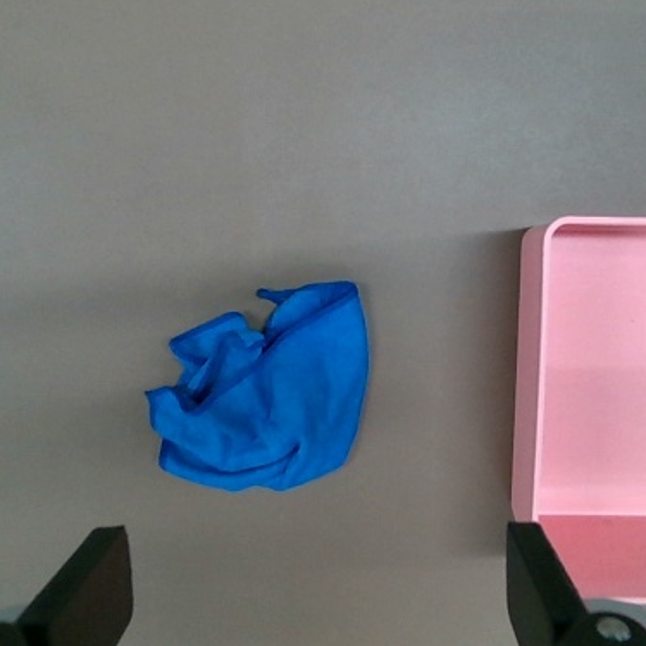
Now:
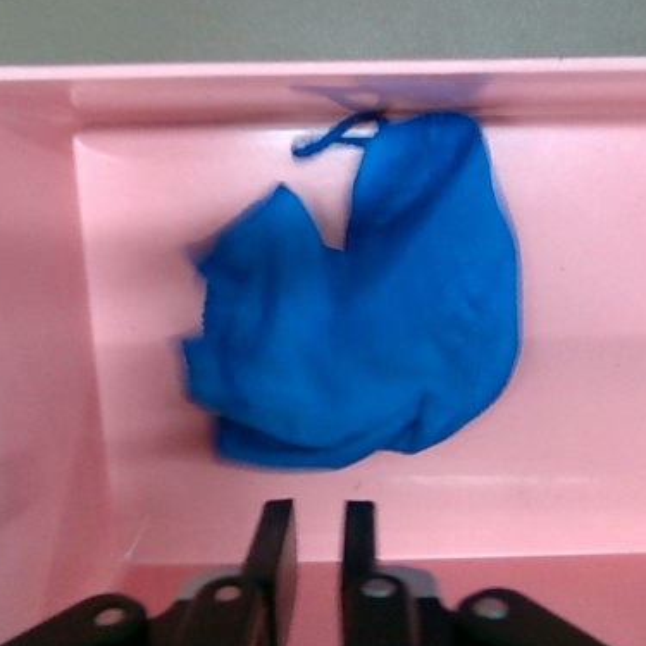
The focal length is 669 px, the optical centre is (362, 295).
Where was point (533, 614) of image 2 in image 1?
on the gripper
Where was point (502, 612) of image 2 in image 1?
on the gripper
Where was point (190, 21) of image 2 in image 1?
[603, 173]
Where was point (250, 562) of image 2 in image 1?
on the gripper
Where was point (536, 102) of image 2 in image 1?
out of view
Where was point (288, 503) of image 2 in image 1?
on the gripper
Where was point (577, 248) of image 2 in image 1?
out of view
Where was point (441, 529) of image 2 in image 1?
out of view
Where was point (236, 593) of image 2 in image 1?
on the gripper
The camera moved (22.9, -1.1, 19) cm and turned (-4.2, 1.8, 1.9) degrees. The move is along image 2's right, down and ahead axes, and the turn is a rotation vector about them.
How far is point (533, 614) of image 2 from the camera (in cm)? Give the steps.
Match in image 1: it moves with the camera, so can't triangulate
Estimated depth: about 10.8 cm
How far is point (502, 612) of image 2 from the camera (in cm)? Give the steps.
Match in image 1: it moves with the camera, so can't triangulate
Estimated depth: about 10.7 cm
